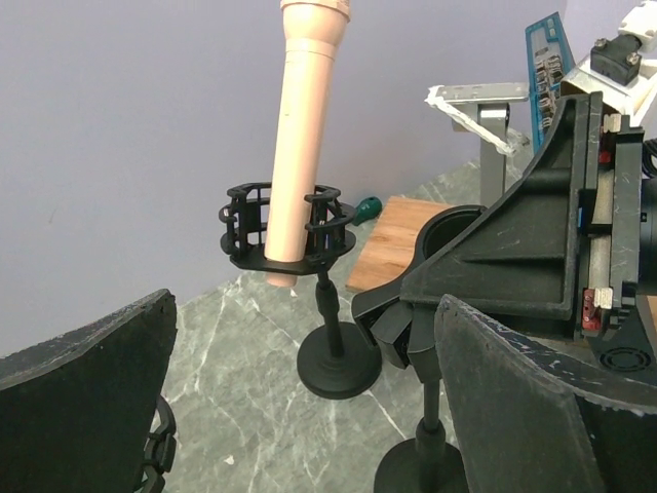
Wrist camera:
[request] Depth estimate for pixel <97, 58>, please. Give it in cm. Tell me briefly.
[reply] Measured from the camera, pixel <97, 58> is 47.4 cm away.
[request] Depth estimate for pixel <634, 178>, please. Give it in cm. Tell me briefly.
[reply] Measured from the camera, pixel <634, 178> is 18.8 cm away.
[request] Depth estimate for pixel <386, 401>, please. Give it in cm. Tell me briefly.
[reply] Measured from the camera, pixel <386, 401> is 52.9 cm away.
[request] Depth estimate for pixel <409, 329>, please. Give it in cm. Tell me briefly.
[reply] Measured from the camera, pixel <409, 329> is 23.4 cm away.
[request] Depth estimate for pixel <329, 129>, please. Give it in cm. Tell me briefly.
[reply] Measured from the camera, pixel <329, 129> is 67.3 cm away.
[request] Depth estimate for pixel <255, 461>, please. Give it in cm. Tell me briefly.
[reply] Measured from the camera, pixel <255, 461> is 49.6 cm away.
